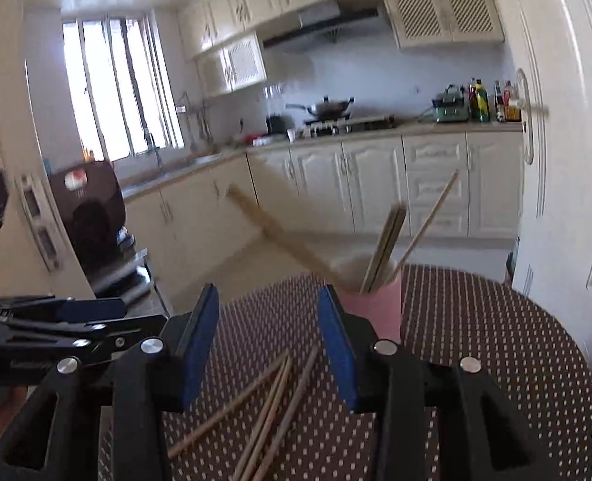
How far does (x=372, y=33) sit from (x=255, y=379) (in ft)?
7.154

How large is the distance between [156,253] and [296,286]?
4.322 ft

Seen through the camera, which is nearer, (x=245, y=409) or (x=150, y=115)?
(x=245, y=409)

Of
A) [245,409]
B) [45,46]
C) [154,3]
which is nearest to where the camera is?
[245,409]

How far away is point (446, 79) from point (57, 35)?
2.766 meters

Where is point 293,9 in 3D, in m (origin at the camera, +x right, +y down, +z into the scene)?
(0.029, -1.563, 1.562)

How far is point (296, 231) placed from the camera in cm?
227.2

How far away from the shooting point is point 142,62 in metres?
1.884

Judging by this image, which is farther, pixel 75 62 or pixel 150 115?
pixel 150 115

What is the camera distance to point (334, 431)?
230 mm

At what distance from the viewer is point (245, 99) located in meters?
2.465

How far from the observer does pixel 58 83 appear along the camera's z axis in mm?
1275

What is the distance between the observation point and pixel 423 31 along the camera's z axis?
1.362 meters

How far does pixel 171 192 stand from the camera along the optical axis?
1.605m

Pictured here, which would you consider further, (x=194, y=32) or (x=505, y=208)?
(x=194, y=32)

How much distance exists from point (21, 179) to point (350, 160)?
1748 mm

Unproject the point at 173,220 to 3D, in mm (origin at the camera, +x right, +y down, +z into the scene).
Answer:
(-718, -111, 1630)

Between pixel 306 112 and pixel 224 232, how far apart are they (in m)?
1.166

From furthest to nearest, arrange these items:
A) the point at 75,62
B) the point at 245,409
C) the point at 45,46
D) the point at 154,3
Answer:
1. the point at 154,3
2. the point at 75,62
3. the point at 45,46
4. the point at 245,409

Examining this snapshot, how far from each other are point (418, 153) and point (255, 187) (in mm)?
1255

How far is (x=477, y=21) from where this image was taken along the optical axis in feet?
3.783

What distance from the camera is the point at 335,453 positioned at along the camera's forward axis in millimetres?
208

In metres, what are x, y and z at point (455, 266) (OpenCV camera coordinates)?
(0.917, 0.160, 1.512)
